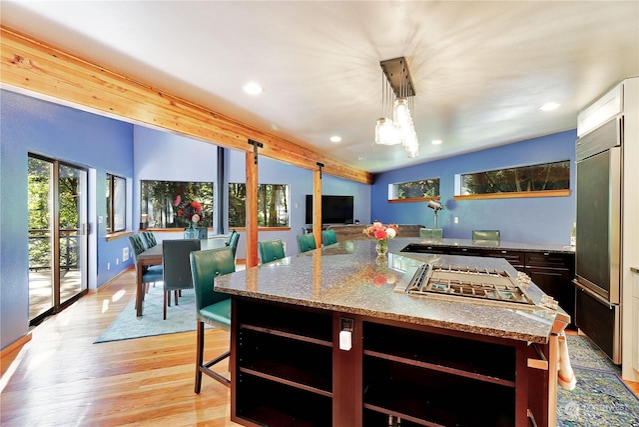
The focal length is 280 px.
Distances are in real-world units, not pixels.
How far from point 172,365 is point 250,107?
2.57m

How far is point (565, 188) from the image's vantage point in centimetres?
402

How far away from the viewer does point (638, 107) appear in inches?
83.5

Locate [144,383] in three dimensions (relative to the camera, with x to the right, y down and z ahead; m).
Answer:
(-1.32, 1.28, 2.12)

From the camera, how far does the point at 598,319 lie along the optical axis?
8.16ft

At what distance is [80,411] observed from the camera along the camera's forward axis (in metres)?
1.83

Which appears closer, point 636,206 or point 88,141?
point 636,206

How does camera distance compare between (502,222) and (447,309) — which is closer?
(447,309)

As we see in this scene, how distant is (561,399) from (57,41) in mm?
4207

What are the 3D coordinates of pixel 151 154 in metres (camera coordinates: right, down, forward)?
(-3.84, -1.34, 6.44)

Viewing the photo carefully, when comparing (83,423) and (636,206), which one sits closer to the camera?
(83,423)

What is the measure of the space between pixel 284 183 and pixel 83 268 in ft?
14.1

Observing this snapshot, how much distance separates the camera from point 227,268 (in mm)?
2197

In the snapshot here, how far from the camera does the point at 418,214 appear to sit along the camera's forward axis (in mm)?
6426

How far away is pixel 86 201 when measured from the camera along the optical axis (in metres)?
4.43

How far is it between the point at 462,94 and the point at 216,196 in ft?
18.8

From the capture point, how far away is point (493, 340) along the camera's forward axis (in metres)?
1.07

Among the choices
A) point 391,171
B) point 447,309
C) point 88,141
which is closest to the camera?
point 447,309

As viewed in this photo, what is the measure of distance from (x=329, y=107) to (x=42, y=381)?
3.40 meters

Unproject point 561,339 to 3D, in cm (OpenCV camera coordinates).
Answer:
(98, 51, 114)

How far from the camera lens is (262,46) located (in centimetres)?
189

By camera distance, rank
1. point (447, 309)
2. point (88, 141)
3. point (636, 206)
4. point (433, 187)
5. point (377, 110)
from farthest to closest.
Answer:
1. point (433, 187)
2. point (88, 141)
3. point (377, 110)
4. point (636, 206)
5. point (447, 309)

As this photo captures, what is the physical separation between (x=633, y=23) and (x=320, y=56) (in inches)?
73.0
